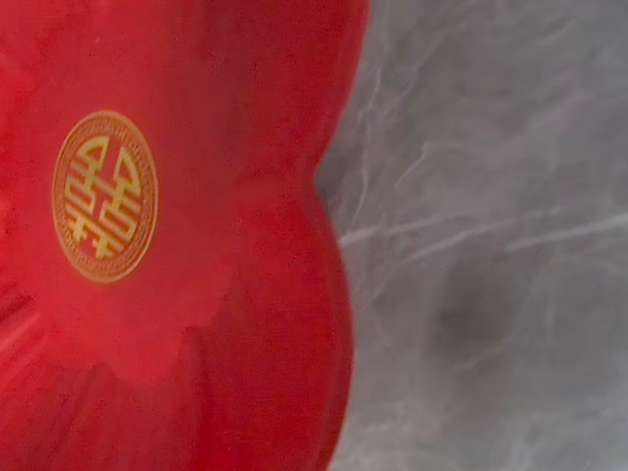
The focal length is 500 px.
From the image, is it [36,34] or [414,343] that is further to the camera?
[36,34]

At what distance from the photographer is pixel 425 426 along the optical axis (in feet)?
0.440

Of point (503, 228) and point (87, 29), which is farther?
point (87, 29)

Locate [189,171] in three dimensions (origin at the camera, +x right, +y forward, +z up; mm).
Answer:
(-43, 168, 20)

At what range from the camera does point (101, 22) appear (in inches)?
7.36

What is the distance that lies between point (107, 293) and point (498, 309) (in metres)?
0.139

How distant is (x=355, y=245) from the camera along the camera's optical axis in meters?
0.144

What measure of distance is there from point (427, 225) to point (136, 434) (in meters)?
0.119

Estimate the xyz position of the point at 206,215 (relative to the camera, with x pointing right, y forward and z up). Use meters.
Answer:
(-0.036, 0.164, 0.006)

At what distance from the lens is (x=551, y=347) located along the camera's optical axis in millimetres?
122

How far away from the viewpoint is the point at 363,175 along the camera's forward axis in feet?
0.468

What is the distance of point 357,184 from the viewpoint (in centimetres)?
14.3

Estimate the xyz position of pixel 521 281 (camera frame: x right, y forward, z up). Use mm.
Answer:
(49, 125, -11)

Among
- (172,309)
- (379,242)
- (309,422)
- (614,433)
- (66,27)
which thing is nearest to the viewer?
(309,422)

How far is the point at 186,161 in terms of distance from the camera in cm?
16.8

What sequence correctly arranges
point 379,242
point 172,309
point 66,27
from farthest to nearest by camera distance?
point 66,27
point 172,309
point 379,242

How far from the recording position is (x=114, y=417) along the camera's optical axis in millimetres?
174

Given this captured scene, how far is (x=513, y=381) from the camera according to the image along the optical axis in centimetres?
12.5

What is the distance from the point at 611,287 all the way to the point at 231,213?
4.04 inches

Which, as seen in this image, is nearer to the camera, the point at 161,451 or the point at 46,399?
the point at 161,451

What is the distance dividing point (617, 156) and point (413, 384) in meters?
0.068

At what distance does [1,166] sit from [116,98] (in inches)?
3.00

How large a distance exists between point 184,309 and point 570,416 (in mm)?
116
